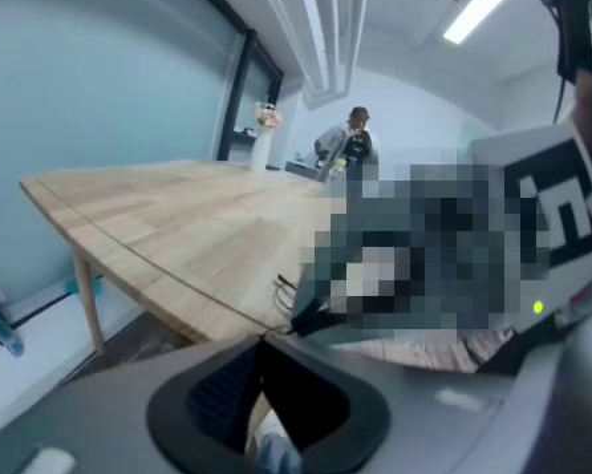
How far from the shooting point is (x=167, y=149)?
1050 mm

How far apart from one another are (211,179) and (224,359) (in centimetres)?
61.4

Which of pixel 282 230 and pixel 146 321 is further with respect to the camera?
pixel 146 321

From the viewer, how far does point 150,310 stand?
0.147 metres

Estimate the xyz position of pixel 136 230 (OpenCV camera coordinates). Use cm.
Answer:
(-21.5, -0.9, 21.8)

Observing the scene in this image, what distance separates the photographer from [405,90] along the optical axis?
9.300 feet

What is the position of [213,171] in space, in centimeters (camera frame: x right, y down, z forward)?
(-31.7, -25.8, 71.4)

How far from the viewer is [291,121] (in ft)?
7.812

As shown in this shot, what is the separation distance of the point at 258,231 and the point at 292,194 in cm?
42.6

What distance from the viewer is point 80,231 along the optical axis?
0.545ft

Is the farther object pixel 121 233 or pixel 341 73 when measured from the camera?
pixel 341 73

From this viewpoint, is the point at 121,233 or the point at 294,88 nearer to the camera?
the point at 121,233

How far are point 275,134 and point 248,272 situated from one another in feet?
8.560

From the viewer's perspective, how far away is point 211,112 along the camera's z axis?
52.05 inches

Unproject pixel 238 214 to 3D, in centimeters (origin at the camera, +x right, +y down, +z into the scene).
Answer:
(-11.5, -4.6, 38.9)

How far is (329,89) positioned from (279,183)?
308.6cm

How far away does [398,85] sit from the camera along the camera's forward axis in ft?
9.267

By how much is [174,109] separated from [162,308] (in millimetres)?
1333

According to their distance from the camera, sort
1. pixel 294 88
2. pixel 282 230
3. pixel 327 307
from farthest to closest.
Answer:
1. pixel 294 88
2. pixel 282 230
3. pixel 327 307

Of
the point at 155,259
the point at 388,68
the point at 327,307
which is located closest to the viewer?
the point at 327,307

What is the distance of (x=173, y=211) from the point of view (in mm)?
302

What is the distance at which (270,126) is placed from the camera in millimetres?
951

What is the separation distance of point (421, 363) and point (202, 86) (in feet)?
7.844
